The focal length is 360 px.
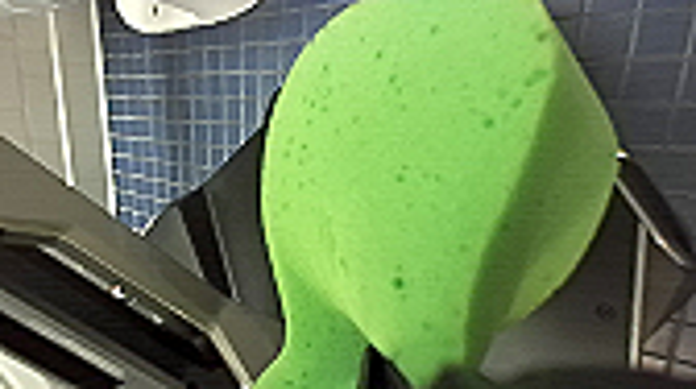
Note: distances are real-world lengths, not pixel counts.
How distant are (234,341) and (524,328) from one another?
212mm

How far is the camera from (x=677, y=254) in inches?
8.41

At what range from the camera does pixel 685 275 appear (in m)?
0.22

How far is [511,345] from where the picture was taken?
0.26 m

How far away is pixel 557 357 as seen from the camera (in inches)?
9.69

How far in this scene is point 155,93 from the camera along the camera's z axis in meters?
0.91

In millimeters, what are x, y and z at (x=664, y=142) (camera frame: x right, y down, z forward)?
(390, -66, 427)

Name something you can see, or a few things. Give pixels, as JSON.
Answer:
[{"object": "sponge", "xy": [437, 175]}]

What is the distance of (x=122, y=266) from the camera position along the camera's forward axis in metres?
0.25

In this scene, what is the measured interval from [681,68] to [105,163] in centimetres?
127.5

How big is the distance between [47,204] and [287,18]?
0.55m

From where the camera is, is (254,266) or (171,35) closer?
(254,266)

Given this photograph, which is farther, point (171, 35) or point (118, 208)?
point (118, 208)

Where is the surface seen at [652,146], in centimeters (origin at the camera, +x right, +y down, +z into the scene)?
(38.0, -6.2, 43.3)

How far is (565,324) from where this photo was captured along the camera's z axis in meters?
0.24

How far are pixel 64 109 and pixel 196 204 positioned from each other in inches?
30.08

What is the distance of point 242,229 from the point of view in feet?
1.54

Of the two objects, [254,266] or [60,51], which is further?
[60,51]
